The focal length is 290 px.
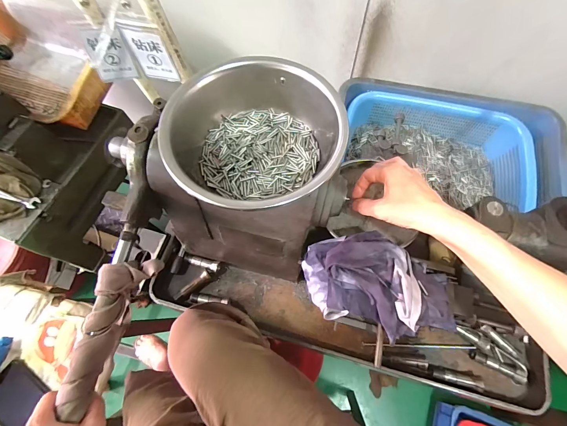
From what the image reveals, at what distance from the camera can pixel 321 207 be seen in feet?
1.131

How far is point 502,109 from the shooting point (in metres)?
0.558

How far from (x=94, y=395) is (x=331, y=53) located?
2.510 feet

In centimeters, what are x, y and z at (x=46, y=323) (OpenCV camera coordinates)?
(-44.5, 20.7, 54.5)

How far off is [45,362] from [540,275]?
28.59 inches

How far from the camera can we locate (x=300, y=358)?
2.557ft

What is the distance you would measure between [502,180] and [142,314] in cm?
126.9

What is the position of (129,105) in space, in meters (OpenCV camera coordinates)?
(-0.394, -0.276, 0.746)

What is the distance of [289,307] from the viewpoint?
1.786ft

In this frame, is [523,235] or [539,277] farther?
[523,235]

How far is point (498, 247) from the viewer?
262mm

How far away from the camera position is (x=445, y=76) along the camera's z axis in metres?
0.647

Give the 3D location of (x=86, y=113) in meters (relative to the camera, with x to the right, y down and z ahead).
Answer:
(-0.455, -0.230, 0.671)

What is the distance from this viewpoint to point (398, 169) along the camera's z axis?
321 mm

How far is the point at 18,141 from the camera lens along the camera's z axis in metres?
0.544

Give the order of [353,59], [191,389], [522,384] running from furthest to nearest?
1. [353,59]
2. [522,384]
3. [191,389]

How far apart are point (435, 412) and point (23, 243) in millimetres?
1317

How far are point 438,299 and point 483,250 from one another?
0.083m

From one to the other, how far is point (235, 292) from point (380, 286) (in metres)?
0.322

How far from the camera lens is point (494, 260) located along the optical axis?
0.264 m

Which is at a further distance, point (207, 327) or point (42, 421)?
point (207, 327)

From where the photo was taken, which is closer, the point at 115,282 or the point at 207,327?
the point at 115,282

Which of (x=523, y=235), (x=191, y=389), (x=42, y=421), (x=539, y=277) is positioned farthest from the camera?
(x=191, y=389)
